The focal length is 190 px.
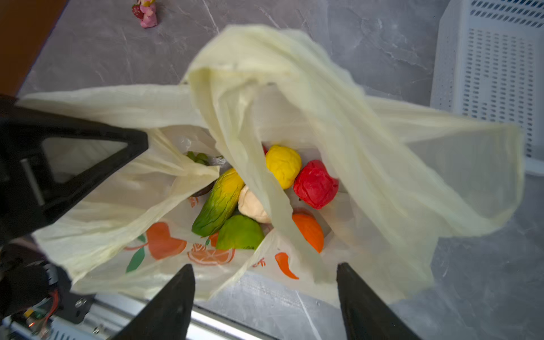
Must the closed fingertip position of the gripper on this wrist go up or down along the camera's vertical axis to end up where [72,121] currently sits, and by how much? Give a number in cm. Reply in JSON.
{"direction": "up", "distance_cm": 7.4}

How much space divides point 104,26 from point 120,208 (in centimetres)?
50.9

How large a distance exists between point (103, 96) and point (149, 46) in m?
0.418

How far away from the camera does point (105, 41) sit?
439 millimetres

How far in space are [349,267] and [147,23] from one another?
22.20 inches

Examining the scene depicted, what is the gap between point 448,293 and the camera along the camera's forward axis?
312 millimetres

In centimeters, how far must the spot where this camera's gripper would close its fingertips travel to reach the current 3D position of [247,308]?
29.2

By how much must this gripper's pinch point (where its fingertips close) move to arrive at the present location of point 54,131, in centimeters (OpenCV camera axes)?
(-11.8, -6.8, 1.3)

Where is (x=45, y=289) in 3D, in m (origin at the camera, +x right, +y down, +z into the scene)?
(-0.379, 0.202, 0.327)

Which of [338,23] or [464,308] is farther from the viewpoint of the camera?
[338,23]

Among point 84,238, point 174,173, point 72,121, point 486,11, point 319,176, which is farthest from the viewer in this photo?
point 486,11

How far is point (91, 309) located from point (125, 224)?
0.324m

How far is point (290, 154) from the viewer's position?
0.301 meters

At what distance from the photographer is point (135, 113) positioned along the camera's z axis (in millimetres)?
124

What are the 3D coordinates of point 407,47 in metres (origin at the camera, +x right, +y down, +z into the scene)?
(0.297, -0.229, 0.398)

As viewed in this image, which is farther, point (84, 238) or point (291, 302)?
point (291, 302)

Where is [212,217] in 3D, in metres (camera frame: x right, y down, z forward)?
(-0.085, 0.080, 0.306)

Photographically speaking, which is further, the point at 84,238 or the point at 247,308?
the point at 247,308

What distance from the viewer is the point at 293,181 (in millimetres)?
312

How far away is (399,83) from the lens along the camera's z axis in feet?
1.260

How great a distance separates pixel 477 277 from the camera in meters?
0.315

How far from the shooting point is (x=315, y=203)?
0.964ft

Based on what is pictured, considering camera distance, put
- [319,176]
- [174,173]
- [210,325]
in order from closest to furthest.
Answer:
[174,173] < [319,176] < [210,325]

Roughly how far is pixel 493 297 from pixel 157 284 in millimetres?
498

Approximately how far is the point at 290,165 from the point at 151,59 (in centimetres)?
38.6

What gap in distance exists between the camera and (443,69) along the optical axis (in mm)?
334

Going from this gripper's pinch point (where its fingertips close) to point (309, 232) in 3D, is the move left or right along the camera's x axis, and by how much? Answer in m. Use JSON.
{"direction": "right", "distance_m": 0.067}
